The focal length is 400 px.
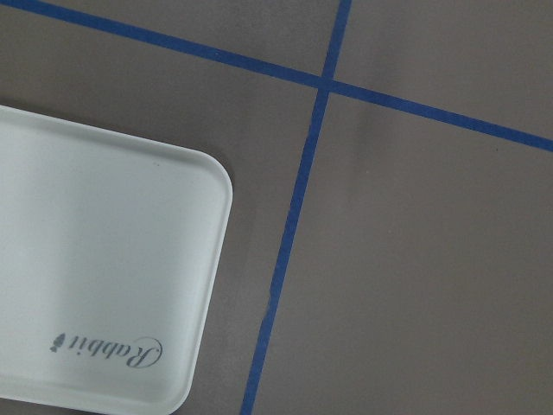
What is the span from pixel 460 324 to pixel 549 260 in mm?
102

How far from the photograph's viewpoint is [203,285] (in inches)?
13.02

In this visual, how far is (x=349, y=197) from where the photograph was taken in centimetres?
34.0

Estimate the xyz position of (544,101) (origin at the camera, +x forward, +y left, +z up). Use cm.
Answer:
(35.0, -23.7, 9.2)

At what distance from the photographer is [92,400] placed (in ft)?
1.070

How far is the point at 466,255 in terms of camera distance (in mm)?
354

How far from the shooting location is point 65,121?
0.308m

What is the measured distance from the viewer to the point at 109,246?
0.321 metres

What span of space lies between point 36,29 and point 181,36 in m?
0.111

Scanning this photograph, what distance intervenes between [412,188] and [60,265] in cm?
29.8

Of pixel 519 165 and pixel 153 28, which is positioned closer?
pixel 153 28

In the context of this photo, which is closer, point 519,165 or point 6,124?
point 6,124

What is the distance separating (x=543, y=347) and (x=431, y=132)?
22.6 centimetres

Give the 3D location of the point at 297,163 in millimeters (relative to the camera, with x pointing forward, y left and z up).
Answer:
(334, -17, 35)

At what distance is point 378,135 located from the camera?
339 millimetres

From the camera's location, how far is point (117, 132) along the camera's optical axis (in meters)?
0.313

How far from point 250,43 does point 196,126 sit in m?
0.080

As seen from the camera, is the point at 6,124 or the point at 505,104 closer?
the point at 6,124

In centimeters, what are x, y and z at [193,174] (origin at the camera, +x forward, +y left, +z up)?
(32.3, 6.7, 2.6)

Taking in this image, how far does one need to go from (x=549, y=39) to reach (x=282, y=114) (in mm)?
246

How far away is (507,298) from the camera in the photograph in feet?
1.182
